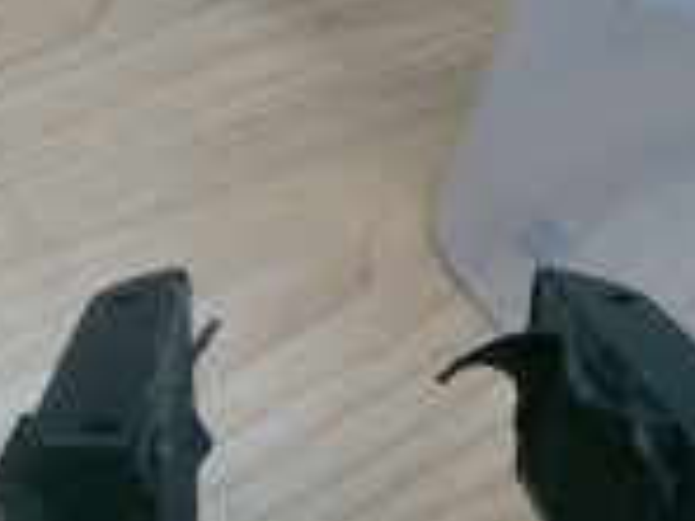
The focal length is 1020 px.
How much distance separates the camera from the spot at (443,96)? Use millimetres. Just the number.
=> 275
Kindly provide the distance between the spot at (457,227) and the spot at (363,110). Use millimetres. Just the number.
=> 48
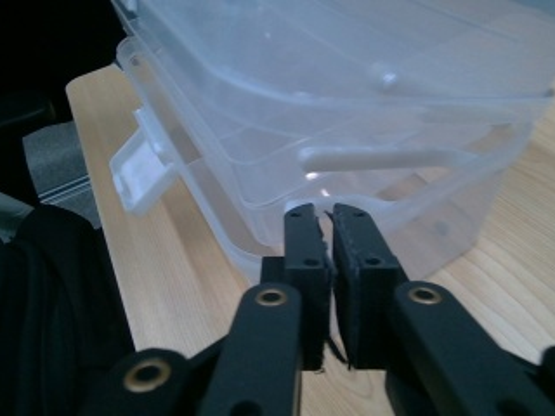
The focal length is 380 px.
How much distance separates the camera from the spot at (254,312)? Use millimetres. Just the number.
=> 66
Kindly provide the distance between the spot at (254,312) and the spot at (365,331). Use millimetres. Just the number.
=> 26
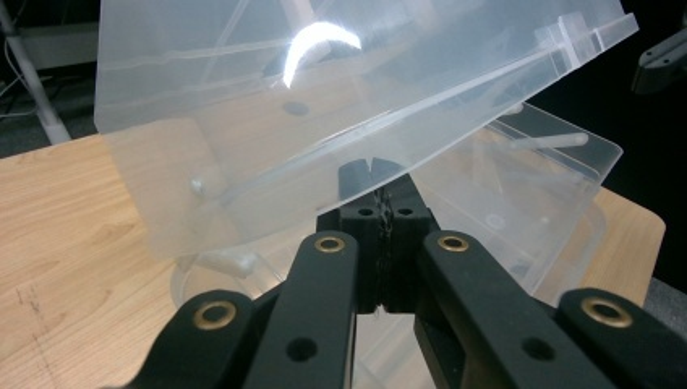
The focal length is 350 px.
How much distance separates the camera from the spot at (305,274)? Use millimetres. Just the number.
=> 66
Kindly provide the distance between the spot at (425,290) and the spot at (33,47). Use millimetres. Just the number.
=> 1791
